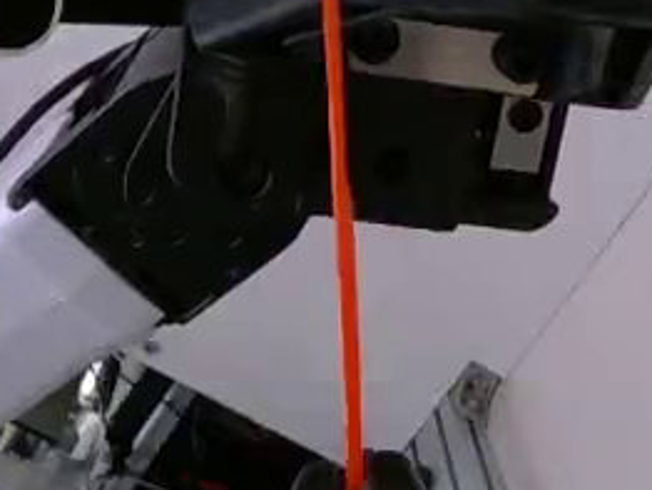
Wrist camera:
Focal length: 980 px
Distance of the surface at (563, 376) from the lens, in inches?
Answer:
32.7 in
Distance from camera to the surface at (449, 210): does it exceed 10 in?
Answer:
No
Which one is closer up, the surface at (130, 172) or the surface at (479, 46)?
Answer:
The surface at (479, 46)
